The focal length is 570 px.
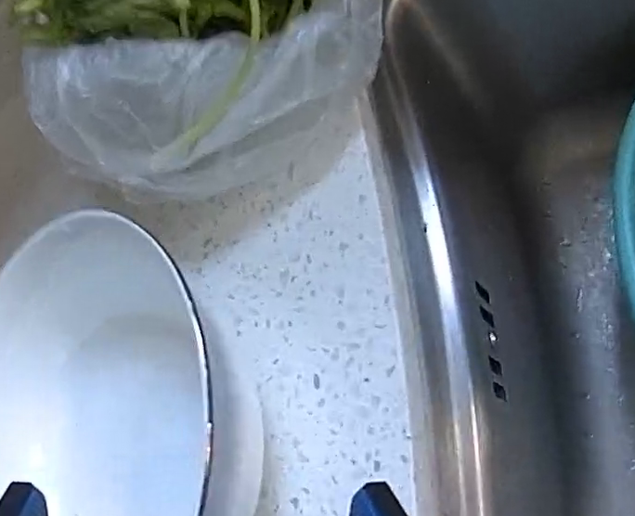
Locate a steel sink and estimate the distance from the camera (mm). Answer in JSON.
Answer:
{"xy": [609, 71], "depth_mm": 344}

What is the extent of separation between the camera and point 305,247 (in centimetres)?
20.9

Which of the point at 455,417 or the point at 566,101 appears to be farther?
the point at 566,101

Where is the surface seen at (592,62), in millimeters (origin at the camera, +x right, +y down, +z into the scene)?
(191, -136, 339)

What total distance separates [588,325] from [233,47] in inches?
10.91

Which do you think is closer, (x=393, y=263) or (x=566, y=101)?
(x=393, y=263)

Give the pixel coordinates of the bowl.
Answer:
(91, 433)

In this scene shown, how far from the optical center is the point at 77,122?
20.6cm

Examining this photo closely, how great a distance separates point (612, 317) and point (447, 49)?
0.631ft

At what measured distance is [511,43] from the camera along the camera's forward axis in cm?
32.1

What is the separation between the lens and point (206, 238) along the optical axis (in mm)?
242

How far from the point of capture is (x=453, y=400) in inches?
7.04

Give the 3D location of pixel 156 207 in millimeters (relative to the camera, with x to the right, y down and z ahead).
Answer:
(-77, -26, 268)

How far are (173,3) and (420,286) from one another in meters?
0.130

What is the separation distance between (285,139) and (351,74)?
0.119 feet

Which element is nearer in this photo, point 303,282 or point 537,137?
point 303,282

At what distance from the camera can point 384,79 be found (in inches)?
8.93

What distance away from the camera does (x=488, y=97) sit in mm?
337

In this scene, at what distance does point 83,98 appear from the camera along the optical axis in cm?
20.0
